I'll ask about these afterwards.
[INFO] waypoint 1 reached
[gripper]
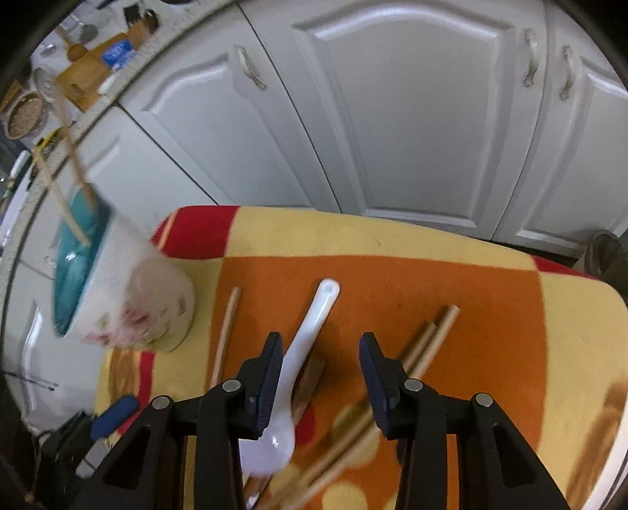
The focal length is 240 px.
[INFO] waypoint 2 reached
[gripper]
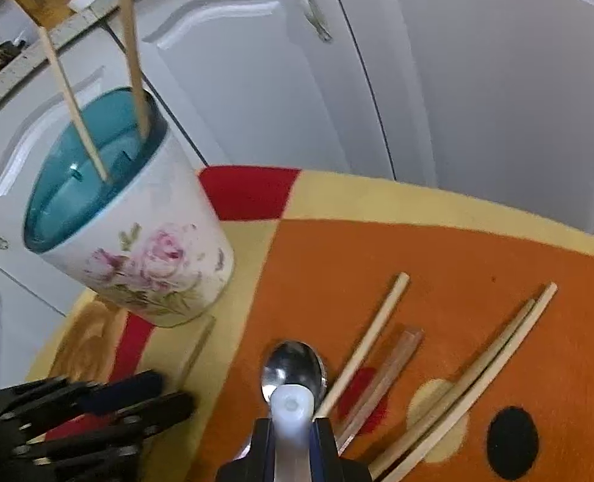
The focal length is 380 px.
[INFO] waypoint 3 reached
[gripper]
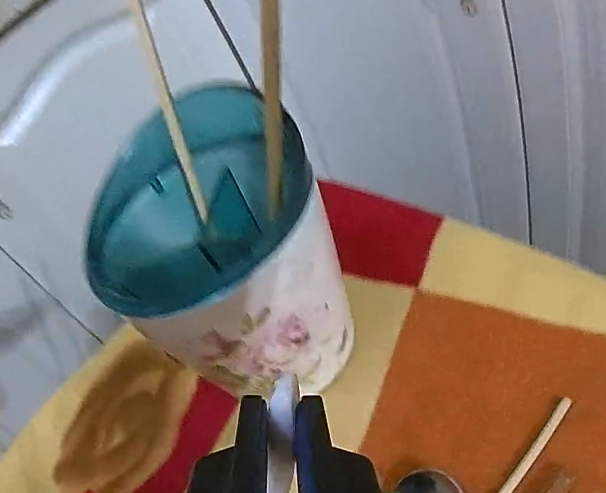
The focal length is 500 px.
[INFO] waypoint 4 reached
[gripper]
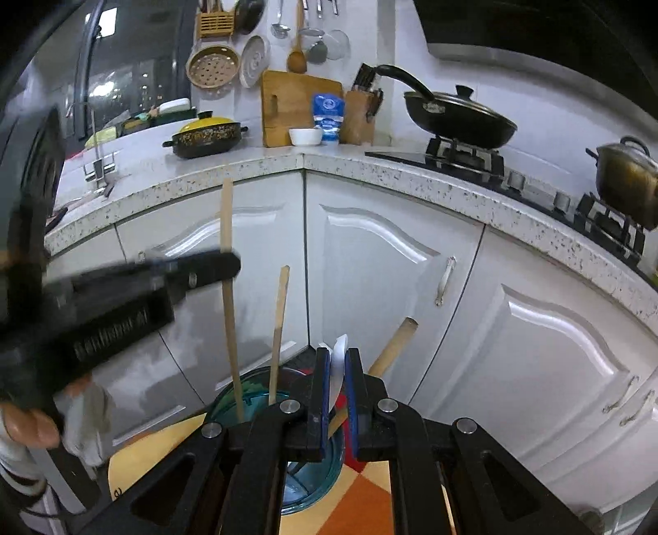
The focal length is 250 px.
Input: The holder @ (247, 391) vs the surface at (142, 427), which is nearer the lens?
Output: The holder @ (247, 391).
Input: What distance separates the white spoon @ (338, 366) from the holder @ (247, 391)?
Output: 131 millimetres.
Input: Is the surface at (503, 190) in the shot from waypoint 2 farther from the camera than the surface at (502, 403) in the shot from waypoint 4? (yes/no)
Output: Yes.
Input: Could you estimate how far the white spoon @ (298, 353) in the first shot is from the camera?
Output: 149 millimetres.
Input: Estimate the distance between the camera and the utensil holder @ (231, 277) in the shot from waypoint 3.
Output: 191 millimetres.
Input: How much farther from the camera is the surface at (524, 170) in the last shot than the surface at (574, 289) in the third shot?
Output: 340 millimetres.
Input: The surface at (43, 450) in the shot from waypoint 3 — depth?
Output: 313 millimetres.
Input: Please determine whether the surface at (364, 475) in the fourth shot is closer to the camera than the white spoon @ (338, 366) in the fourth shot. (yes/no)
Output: No.
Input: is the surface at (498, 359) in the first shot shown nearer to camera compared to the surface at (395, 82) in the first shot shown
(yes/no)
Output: Yes.
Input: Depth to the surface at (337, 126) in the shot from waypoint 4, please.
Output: 738 millimetres.
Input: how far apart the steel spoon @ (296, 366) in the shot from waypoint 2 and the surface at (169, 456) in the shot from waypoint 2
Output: 102 millimetres.
